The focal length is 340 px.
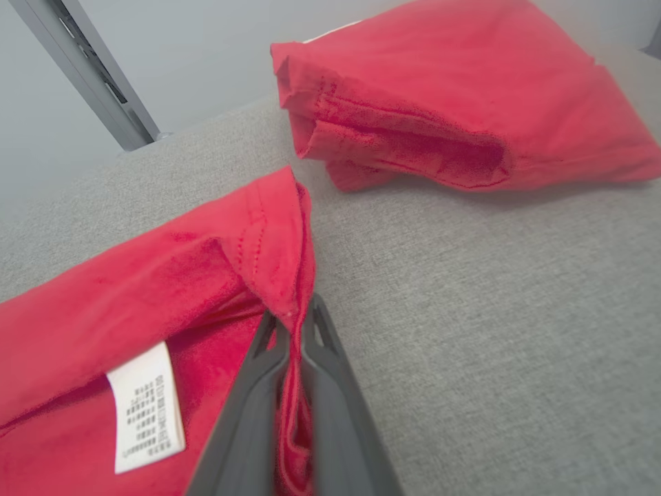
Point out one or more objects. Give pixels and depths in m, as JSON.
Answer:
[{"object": "held hem", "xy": [456, 117], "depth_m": 0.133}]

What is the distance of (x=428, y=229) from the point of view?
15.0cm

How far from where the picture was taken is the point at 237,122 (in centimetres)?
26.3

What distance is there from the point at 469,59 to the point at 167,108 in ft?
1.551

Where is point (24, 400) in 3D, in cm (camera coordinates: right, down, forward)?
(-11.2, 5.6, 10.7)

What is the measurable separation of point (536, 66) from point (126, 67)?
0.509 meters

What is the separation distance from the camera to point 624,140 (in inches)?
5.55

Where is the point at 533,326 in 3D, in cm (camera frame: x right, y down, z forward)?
(6.7, 2.6, 11.7)

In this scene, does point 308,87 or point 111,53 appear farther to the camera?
point 111,53

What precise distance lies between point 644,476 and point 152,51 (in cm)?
59.2

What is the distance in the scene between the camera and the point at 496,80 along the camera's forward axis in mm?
161

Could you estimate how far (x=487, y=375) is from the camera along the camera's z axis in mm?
110

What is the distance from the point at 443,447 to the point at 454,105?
0.119 m

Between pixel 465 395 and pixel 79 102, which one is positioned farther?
pixel 79 102

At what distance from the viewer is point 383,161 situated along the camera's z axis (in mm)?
151

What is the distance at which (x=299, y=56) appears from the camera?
0.128 meters

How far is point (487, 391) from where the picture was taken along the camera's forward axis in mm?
107

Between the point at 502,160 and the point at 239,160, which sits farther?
the point at 239,160
